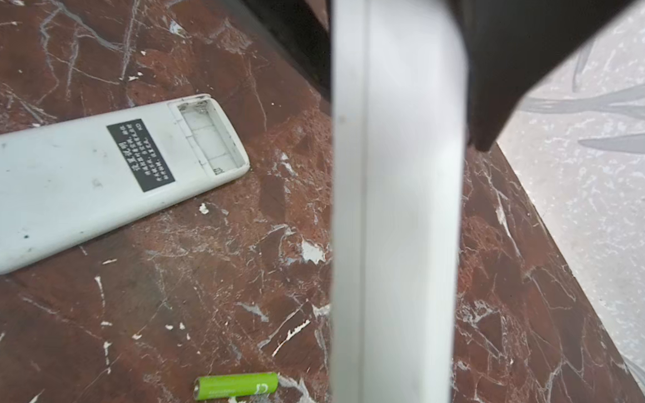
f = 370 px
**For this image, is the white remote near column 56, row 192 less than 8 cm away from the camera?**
No

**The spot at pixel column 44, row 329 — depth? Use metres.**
Roughly 0.190 m

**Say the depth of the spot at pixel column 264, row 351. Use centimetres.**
Roughly 23.8 cm

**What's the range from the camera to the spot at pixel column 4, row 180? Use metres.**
Roughly 0.186 m

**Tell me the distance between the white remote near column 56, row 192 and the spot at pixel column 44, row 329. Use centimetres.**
Roughly 5.7 cm

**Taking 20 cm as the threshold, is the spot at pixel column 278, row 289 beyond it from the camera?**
Yes

